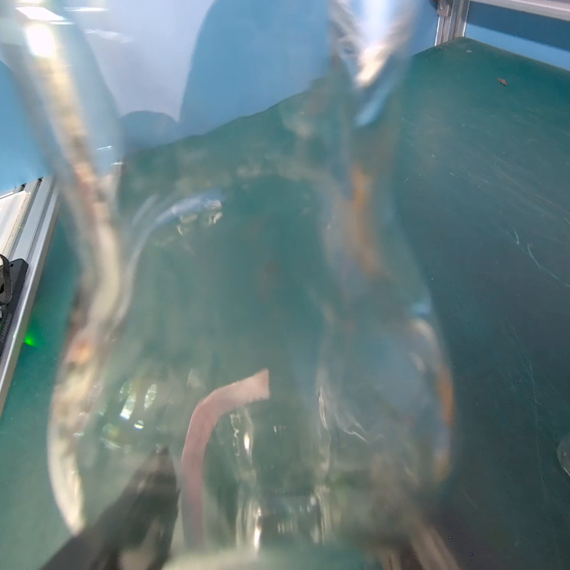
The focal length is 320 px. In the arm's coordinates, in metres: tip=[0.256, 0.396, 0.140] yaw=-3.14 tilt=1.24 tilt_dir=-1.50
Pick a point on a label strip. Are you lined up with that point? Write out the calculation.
Label strip: pixel (204, 434)
Spot straight below the gripper: (309, 522)
Gap right in the image: about -0.071 m
Gap up in the image: about 0.049 m
Image right, in the arm's axes = (cos(yaw), sin(yaw)) = (cos(-3.14), sin(-3.14)) = (-1.000, -0.002)
Image up, in the arm's axes = (-sin(yaw), cos(yaw)) = (0.002, -1.000)
Move = gap right * image right + gap up * image up = -0.071 * (-1.000, -0.002) + 0.049 * (0.002, -1.000) = (0.071, -0.049) m
Target = tip + move = (0.256, 0.396) + (0.071, -0.049) = (0.327, 0.347) m
Distance to move = sqrt(0.071^2 + (-0.049)^2) = 0.086 m
Lined up (within 0.02 m)? 0.086 >= 0.02, so no
